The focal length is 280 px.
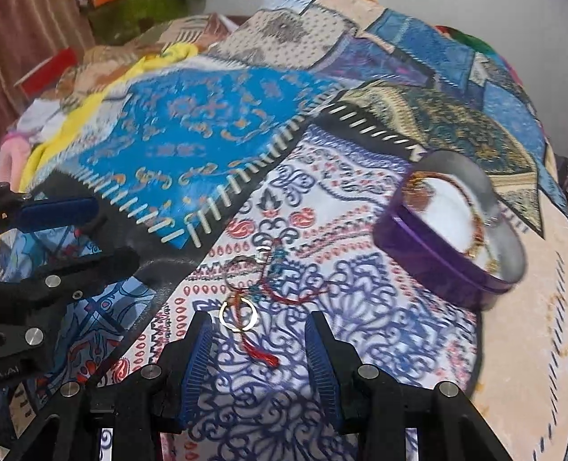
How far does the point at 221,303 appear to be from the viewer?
0.459 feet

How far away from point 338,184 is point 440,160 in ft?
0.250

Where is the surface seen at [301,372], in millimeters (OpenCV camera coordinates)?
(9, 64, 114)

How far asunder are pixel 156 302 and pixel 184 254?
3.3 centimetres

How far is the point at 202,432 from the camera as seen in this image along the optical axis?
0.092 metres

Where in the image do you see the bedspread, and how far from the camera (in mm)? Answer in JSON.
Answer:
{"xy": [287, 426], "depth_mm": 99}

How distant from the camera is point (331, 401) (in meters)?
0.072

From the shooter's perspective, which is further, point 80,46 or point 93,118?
point 80,46

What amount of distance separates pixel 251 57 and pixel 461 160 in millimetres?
415

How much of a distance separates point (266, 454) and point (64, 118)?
755 mm

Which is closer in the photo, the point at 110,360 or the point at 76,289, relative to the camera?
the point at 76,289

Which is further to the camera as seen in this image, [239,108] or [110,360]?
[239,108]

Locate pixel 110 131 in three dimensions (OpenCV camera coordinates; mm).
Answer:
(-201, -122, 267)

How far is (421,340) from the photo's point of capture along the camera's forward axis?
0.118m

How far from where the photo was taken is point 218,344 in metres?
0.124

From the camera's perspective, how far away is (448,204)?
0.148m

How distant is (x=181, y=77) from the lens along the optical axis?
280mm

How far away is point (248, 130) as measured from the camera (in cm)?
22.0
